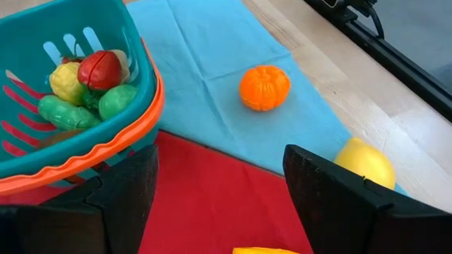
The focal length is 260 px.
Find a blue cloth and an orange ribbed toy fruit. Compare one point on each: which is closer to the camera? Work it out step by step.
Blue cloth: pixel (208, 40), depth ≈ 37.0 cm
Orange ribbed toy fruit: pixel (265, 85), depth ≈ 26.1 cm
Comparison: 26.1 < 37.0
Closer to the camera: orange ribbed toy fruit
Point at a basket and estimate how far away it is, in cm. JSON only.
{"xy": [82, 23], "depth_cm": 33.6}
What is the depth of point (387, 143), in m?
0.250
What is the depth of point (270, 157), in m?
0.251
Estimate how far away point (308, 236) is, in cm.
8.7
